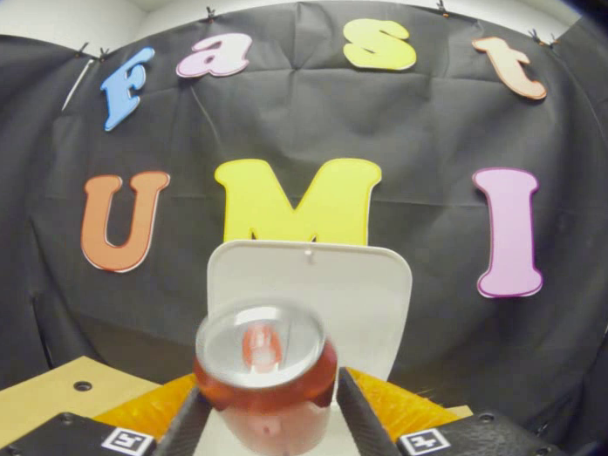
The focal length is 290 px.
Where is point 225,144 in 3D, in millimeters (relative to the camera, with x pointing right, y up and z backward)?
(-180, 228, -613)

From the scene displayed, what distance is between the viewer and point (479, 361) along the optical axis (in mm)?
467

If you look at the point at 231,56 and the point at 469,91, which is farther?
the point at 231,56

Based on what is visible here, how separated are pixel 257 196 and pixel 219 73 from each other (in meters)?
0.438

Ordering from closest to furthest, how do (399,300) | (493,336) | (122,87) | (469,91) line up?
1. (399,300)
2. (493,336)
3. (469,91)
4. (122,87)

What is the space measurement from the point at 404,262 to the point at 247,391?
186 millimetres

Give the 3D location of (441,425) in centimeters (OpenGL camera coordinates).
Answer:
(5.2, -7.7, -6.5)

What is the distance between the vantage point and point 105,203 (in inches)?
25.01

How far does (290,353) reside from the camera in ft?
0.315

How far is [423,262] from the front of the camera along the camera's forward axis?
1.671 feet

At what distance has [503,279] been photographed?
1.473 feet

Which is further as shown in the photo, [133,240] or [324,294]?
[133,240]

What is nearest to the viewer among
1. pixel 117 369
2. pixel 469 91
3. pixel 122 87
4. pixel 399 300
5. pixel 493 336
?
pixel 399 300

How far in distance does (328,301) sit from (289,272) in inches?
1.85

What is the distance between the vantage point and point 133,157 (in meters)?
0.647

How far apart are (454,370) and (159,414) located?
626 millimetres

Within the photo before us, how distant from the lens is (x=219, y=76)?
0.637 metres

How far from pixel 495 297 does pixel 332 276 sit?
1.454 ft

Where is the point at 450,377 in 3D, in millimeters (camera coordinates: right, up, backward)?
(344, -368, -479)

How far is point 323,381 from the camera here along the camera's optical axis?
0.322 ft

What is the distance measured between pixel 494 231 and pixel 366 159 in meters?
0.315

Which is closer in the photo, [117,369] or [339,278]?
[339,278]

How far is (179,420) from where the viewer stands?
0.245 feet
